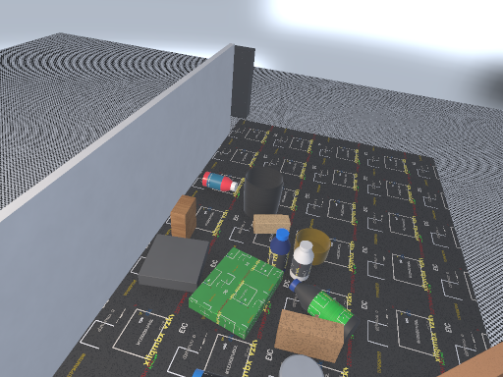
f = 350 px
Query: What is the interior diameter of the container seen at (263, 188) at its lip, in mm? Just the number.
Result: 108
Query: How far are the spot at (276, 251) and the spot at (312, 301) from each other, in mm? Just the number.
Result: 141
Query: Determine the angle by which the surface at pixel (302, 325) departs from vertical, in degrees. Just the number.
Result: 90
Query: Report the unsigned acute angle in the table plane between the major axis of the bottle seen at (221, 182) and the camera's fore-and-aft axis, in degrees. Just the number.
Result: 75
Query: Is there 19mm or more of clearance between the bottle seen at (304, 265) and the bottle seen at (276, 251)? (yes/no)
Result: No.
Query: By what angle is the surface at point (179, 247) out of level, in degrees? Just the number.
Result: 0
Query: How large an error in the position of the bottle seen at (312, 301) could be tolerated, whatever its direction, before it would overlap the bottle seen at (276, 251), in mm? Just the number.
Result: 50
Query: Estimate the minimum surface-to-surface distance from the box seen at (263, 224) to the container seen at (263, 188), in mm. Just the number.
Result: 15
